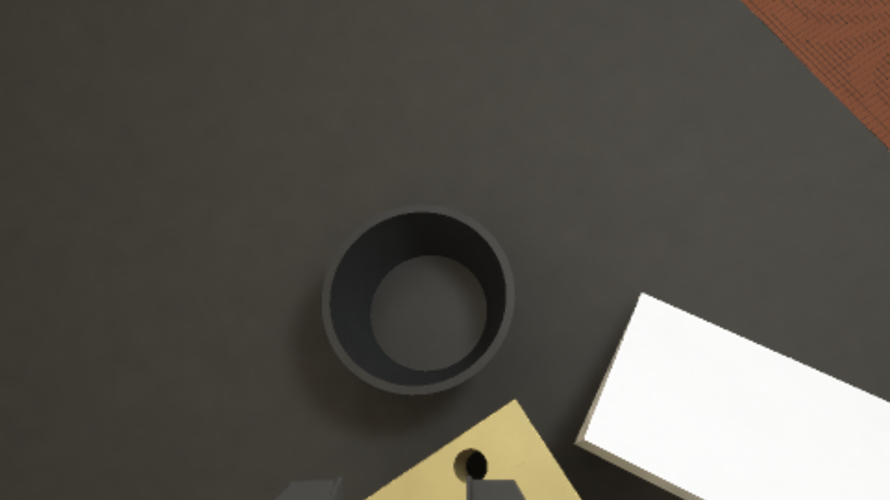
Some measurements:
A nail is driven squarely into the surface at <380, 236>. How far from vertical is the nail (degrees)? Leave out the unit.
74

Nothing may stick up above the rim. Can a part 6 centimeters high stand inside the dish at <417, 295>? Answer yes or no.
no

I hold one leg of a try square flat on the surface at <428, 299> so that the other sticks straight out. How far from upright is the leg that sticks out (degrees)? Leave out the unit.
0

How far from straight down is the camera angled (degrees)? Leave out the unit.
19

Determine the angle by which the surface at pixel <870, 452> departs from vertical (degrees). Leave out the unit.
51

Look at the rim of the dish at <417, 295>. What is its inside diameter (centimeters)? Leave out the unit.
9

